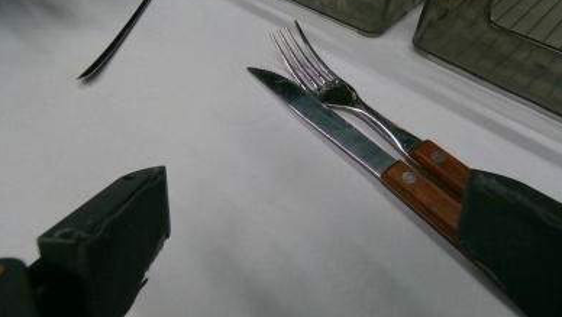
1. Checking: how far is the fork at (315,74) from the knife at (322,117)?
Around 3.7 cm, point to point.
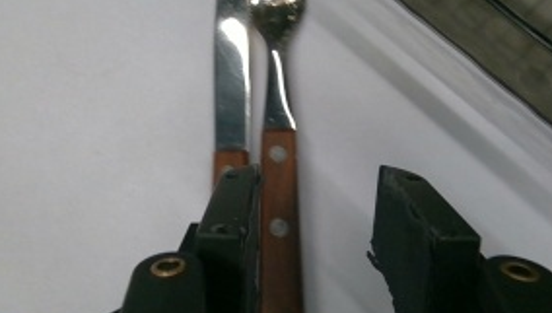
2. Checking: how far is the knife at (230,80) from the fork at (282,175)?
Around 4.6 cm, point to point.
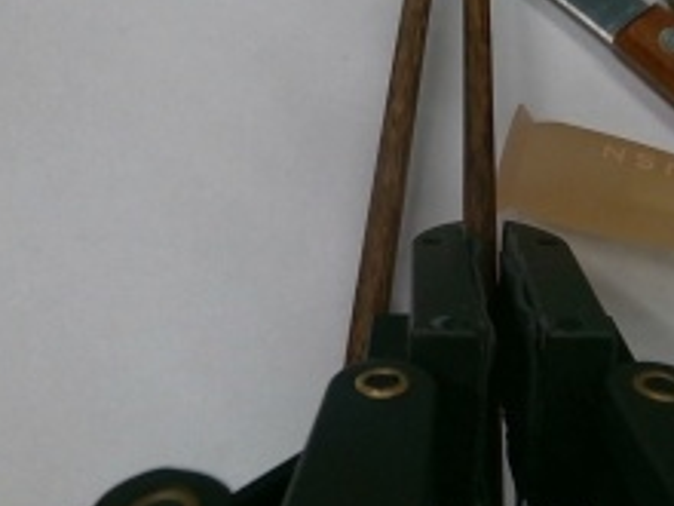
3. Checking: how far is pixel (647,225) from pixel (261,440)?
Around 7.6 cm, point to point.
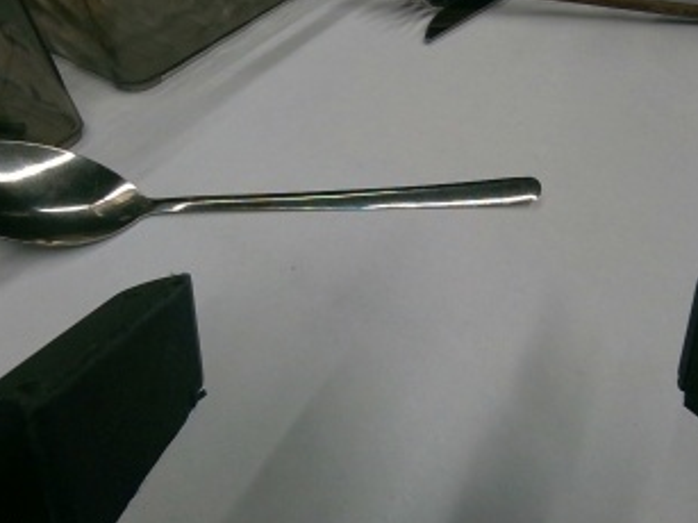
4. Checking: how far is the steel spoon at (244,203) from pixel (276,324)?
Around 4.9 cm, point to point.
